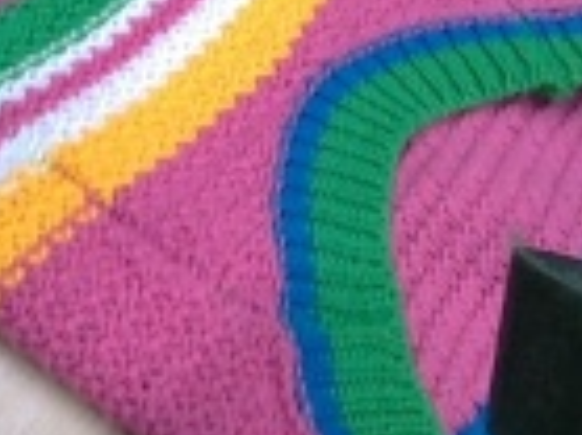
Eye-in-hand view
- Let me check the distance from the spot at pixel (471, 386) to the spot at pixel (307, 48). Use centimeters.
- 7.9 centimeters
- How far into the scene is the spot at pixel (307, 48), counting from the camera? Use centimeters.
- 20.1 centimeters
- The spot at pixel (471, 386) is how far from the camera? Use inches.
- 6.9 inches
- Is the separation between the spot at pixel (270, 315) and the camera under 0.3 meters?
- yes
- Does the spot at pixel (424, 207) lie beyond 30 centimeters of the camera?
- no
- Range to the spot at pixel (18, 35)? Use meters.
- 0.178 meters
